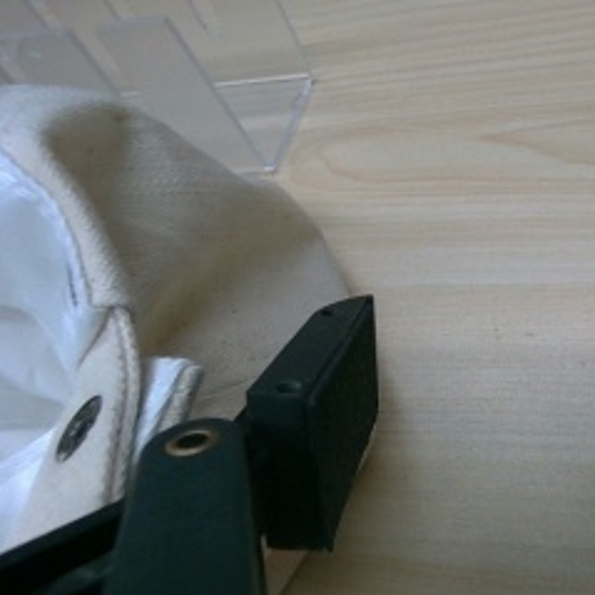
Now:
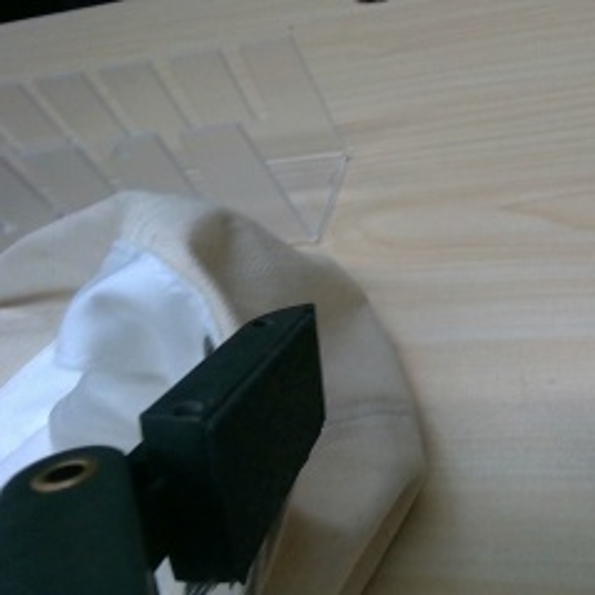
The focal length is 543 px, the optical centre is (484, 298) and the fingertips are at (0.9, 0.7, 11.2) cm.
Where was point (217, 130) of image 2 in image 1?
[142, 24]
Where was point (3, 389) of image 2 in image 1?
out of view
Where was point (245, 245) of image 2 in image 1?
[146, 151]
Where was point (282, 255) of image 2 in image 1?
[201, 168]
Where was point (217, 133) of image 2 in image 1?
[142, 28]
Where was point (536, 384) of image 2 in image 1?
[512, 337]
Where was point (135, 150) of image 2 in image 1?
[46, 49]
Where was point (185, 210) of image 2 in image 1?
[57, 96]
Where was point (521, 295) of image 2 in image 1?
[500, 235]
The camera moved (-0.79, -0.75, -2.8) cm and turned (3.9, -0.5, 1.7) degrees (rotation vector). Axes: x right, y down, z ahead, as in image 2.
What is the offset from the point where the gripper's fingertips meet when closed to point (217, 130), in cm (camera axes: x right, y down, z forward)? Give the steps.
In image 1: (142, 24)
Lens distortion: small
Corrected for the turn = (142, 24) rotated by (-3.9, 0.5, -1.7) degrees = (152, 80)
Parallax in x = 152 - 217 = -65 px
Pixels from centre = 152 - 484 = -332 px
Depth = (focal length * move right - pixels from centre * move ahead) / parallax = (543 * (-0.79) - (-332) * (-2.8)) / (-65) = (-428.97 - 929.6) / (-65) = -1358.57 / (-65) = 20.9 cm
Right of the camera = (x - centre x) * depth / focal length = (217 - 484) * 20.9 / 543 = -10.3 cm
Down from the camera = (y - centre y) * depth / focal length = (130 - 298) * 20.9 / 543 = -6.5 cm
From the fingertips = (right, down, depth) - fingertips = (-10.3, -6.5, 20.9) - (0.9, 0.7, 11.2) = (-11.2, -7.2, 9.7) cm
Would the fingertips close on that exact spot? no
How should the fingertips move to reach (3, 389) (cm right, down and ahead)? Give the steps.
In image 1: out of view, so can't triangulate
Depth ~ 21.1 cm
Right of the camera ~ -18.9 cm
Down from the camera ~ 3.6 cm
From the fingertips = (right, down, depth) - fingertips = (-18.9, 3.6, 21.1) - (0.9, 0.7, 11.2) = (-19.8, 2.9, 9.9) cm
Would the fingertips close on that exact spot? no
